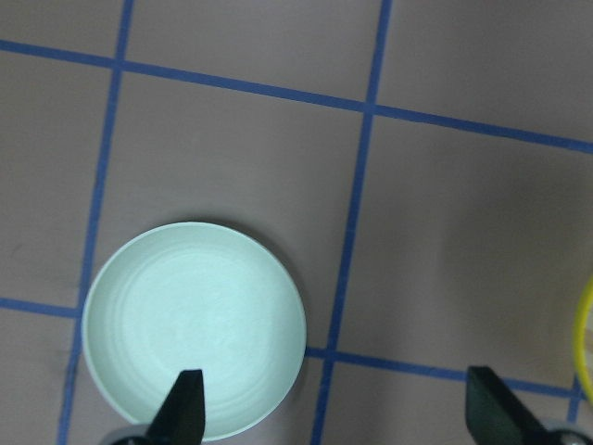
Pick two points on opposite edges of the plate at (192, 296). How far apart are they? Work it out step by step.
Physical size ≈ 20.1 cm
Edge pixels: (86, 302), (303, 354)
Size in pixels = √((303 - 86)² + (354 - 302)²) = 223 px
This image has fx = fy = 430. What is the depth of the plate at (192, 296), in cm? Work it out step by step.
Depth = focal length · physical size / size in pixels = 430 · 20.1 / 223 = 38.8 cm
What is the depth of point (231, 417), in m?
0.401
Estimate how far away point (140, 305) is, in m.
0.408
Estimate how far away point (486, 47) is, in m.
0.413
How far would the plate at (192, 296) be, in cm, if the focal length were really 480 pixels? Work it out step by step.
Depth = focal length · physical size / size in pixels = 480 · 20.1 / 223 = 43.3 cm
